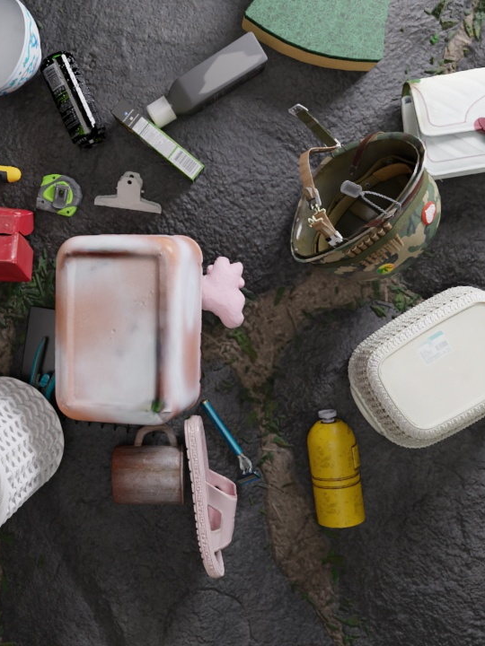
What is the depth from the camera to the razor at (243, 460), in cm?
124.6
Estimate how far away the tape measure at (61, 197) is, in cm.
121.5
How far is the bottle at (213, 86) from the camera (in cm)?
115.8
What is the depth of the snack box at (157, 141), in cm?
117.3
